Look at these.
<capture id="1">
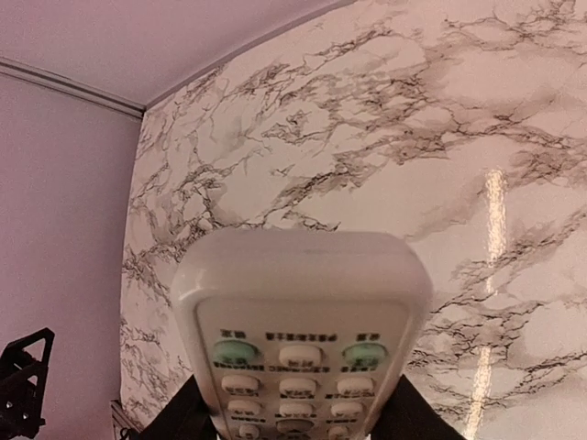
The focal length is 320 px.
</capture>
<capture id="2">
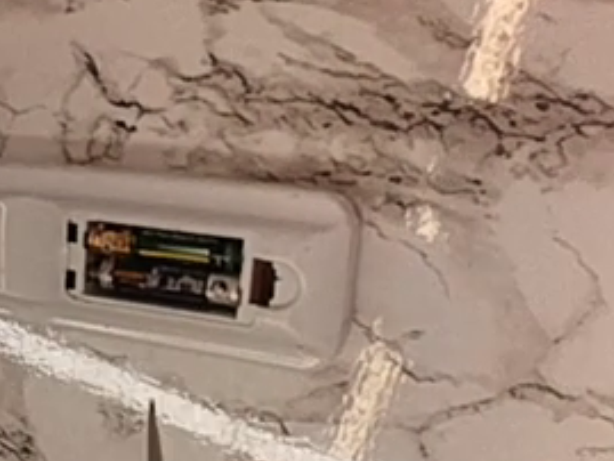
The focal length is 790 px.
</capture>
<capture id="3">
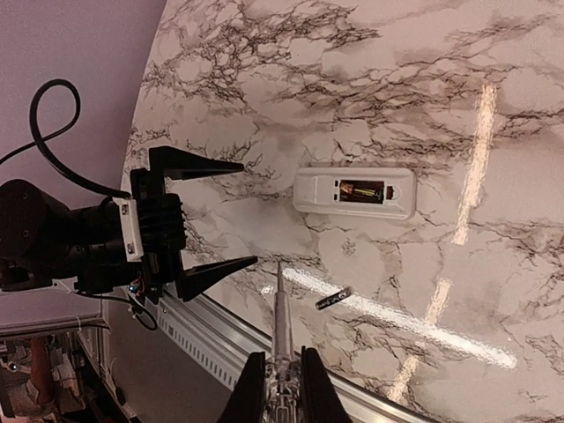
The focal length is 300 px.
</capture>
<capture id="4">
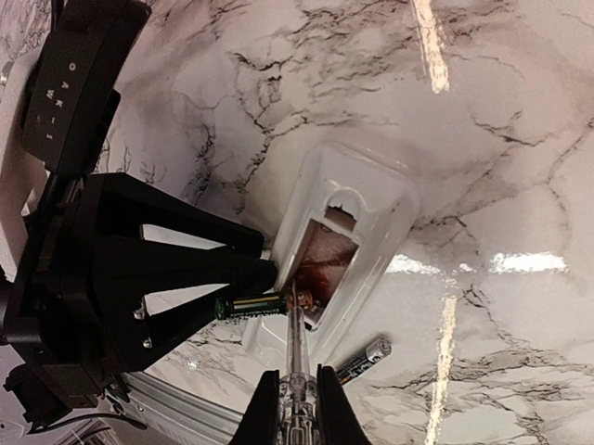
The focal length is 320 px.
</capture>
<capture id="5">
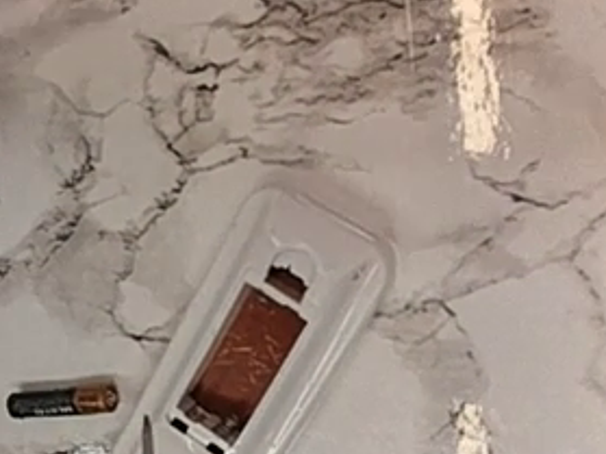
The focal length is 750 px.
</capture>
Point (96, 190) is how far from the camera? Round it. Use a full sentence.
In this image, the depth of point (96, 190) is roughly 0.25 m.
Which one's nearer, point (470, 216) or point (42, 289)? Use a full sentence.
When point (470, 216) and point (42, 289) are compared by distance to the camera, the closer is point (470, 216).
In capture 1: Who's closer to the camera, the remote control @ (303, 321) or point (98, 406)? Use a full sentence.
Between the remote control @ (303, 321) and point (98, 406), the one more in the foreground is the remote control @ (303, 321).
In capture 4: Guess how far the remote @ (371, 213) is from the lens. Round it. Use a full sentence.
The picture puts the remote @ (371, 213) at a depth of 0.11 m.
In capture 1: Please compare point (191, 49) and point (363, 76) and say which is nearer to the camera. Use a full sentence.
Of point (191, 49) and point (363, 76), the camera is closer to point (363, 76).
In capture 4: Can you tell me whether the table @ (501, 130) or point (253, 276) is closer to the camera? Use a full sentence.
Comparing how far the table @ (501, 130) and point (253, 276) are from the camera, the nearer is the table @ (501, 130).
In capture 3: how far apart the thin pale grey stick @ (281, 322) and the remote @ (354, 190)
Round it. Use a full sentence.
The 3D distance between the thin pale grey stick @ (281, 322) and the remote @ (354, 190) comes to 0.20 m.
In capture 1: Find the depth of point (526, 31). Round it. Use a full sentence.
From the lens, point (526, 31) is about 0.20 m away.
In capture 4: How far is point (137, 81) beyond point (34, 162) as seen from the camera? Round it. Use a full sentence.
Seen from the camera, point (137, 81) lies further off than point (34, 162) by about 0.08 m.
